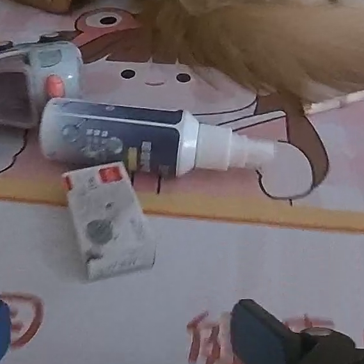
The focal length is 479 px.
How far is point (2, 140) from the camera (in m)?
0.269
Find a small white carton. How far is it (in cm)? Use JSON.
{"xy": [110, 227], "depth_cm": 20.4}
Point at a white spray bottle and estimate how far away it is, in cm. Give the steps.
Location: (129, 134)
Endpoints: (38, 129), (275, 156)
Apparent span = sqrt((275 - 38)^2 + (156 - 129)^2) = 239 px
Physical span: about 11.6 cm
Distance from the camera = focal length * physical span / apparent span = 479 * 11.6 / 239 = 23.2 cm
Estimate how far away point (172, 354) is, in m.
0.179
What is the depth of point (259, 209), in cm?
22.8
